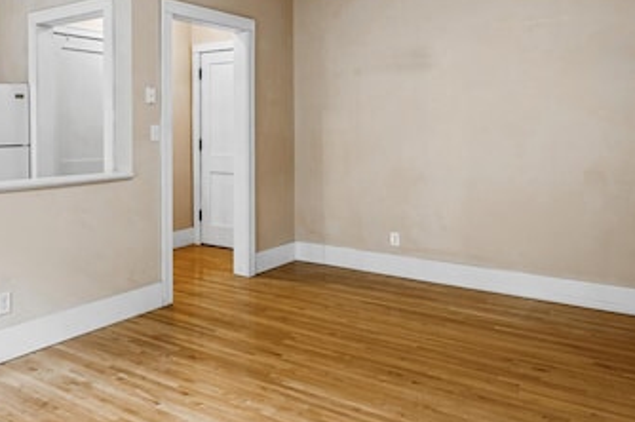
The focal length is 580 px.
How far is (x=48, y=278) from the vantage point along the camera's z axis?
3.48 metres

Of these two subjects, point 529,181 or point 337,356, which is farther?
point 529,181

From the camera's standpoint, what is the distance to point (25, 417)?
268cm

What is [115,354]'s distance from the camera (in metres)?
3.41

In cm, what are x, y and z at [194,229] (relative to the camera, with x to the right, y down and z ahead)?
(-139, 19, 654)

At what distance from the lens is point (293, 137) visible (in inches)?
225

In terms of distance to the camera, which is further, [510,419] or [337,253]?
[337,253]

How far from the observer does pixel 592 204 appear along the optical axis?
448cm

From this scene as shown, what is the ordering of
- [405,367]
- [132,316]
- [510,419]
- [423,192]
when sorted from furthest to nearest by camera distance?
[423,192]
[132,316]
[405,367]
[510,419]

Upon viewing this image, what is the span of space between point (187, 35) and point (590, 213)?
13.9ft

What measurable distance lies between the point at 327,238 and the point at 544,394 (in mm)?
2794

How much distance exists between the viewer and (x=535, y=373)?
3.40m

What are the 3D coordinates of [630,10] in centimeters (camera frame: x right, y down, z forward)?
(214, -140, 417)

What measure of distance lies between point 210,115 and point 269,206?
4.85 ft

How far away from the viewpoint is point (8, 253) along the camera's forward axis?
324 centimetres

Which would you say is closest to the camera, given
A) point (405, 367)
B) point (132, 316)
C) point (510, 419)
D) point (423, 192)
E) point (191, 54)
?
point (510, 419)

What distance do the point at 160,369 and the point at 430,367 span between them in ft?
4.83

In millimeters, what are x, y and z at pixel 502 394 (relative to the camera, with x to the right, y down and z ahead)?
(886, 877, 3139)

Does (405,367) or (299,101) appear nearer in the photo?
(405,367)

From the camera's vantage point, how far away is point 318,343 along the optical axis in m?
3.73

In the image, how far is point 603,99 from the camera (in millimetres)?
4341

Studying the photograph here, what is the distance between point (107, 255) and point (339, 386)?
1.76 meters

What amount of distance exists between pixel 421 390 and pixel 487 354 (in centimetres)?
69
